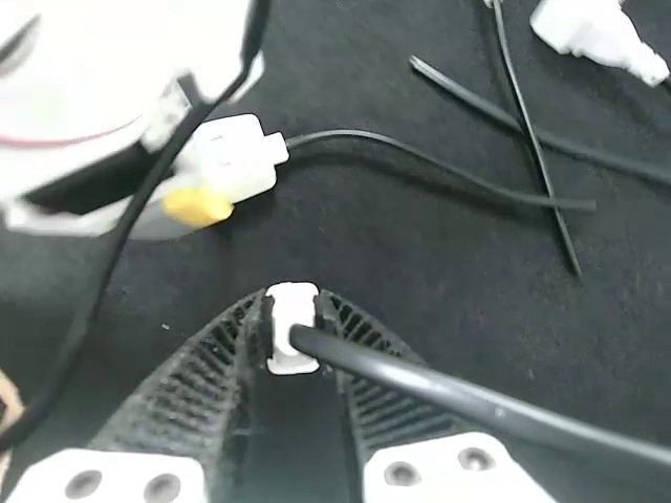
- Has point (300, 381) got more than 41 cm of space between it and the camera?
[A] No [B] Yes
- [A]
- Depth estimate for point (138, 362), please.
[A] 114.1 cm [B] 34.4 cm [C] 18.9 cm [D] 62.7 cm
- [C]
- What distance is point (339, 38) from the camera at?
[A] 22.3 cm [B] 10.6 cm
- [A]
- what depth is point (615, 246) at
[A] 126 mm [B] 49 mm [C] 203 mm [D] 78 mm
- [C]
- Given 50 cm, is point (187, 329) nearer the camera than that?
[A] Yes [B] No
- [A]
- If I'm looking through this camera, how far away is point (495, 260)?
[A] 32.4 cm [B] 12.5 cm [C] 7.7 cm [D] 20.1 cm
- [D]
